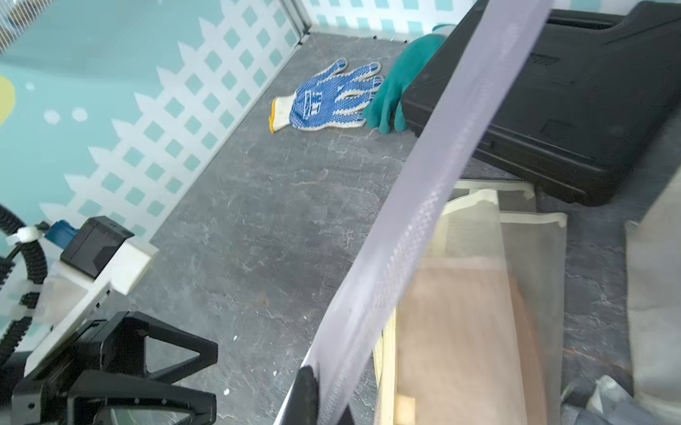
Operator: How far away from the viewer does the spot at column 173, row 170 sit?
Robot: Roughly 64.5 cm
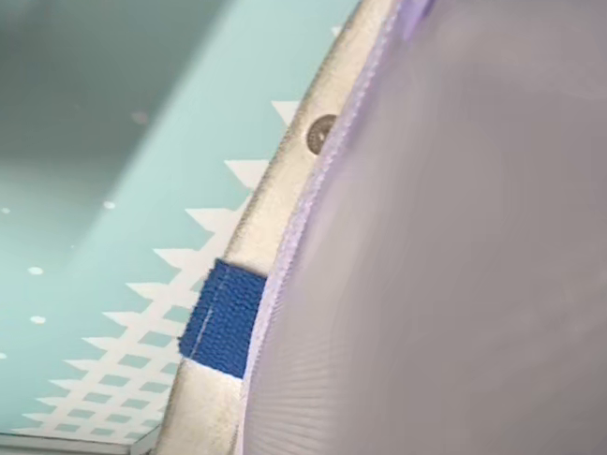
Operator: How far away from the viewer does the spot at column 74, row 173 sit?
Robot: Roughly 41.0 cm
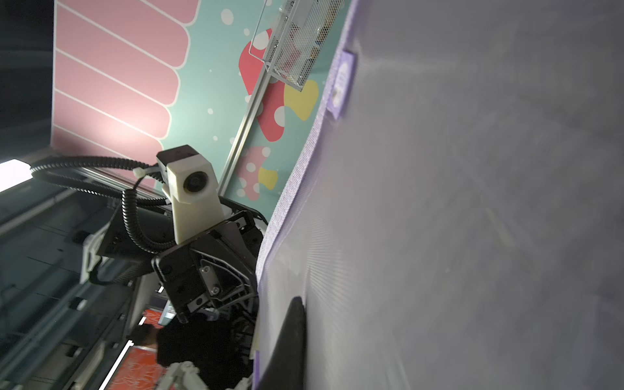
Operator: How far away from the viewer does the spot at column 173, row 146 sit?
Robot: Roughly 68.1 cm
